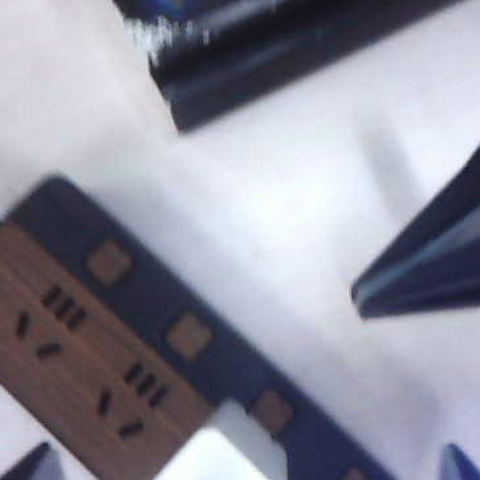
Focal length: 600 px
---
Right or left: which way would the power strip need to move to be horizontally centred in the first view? right
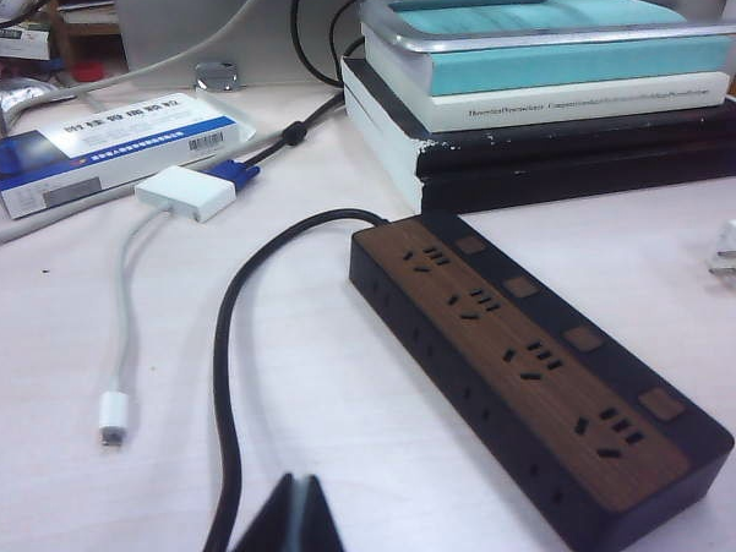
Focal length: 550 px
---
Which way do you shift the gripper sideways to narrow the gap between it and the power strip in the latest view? right
